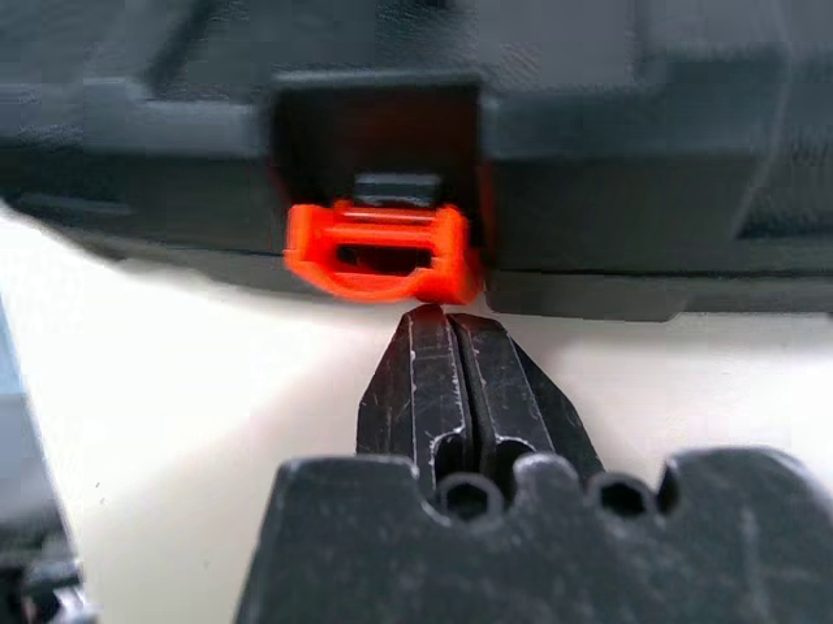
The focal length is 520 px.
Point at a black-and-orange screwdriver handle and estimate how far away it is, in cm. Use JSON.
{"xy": [322, 230], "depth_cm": 8.4}
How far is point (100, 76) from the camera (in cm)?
8.8
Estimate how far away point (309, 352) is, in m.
0.125
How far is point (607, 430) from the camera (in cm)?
9.3
